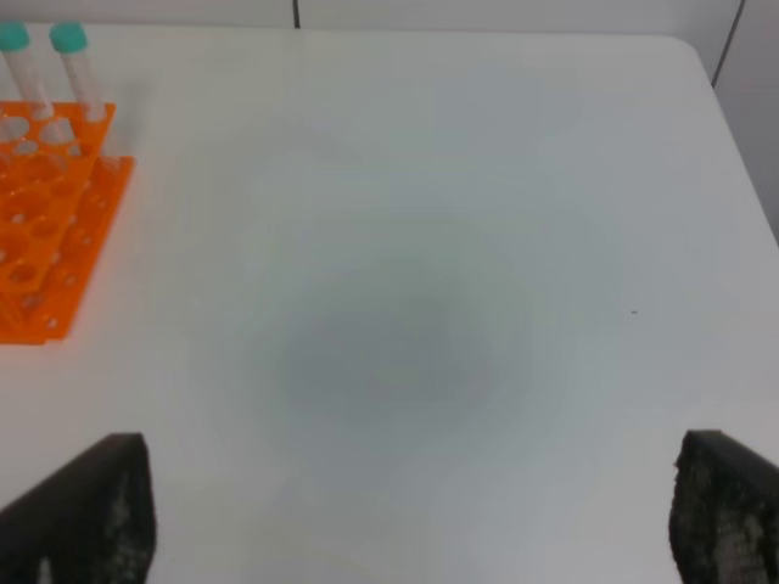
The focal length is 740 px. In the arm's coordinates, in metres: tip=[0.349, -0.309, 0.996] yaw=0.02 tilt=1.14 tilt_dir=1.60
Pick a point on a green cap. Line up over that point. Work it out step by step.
Green cap: at (68, 37)
Spot straight below the gripper: below the picture
Error right in the picture: about -0.188 m
Error up in the picture: about 0.364 m
Picture right, in the arm's axes = (cos(yaw), sin(yaw)) = (cos(0.02), sin(0.02)) = (1.000, 0.020)
Picture up, in the arm's axes = (-sin(yaw), cos(yaw)) = (-0.020, 1.000)
Move = error right * picture right + error up * picture up = -0.188 * (1.000, 0.020) + 0.364 * (-0.020, 1.000) = (-0.195, 0.360) m
New position = tip + move = (0.349, -0.309) + (-0.195, 0.360) = (0.154, 0.051) m
Distance to move = sqrt((-0.195)^2 + 0.360^2) = 0.409 m
Already lined up (within 0.02 m)? 0.409 >= 0.02, so no
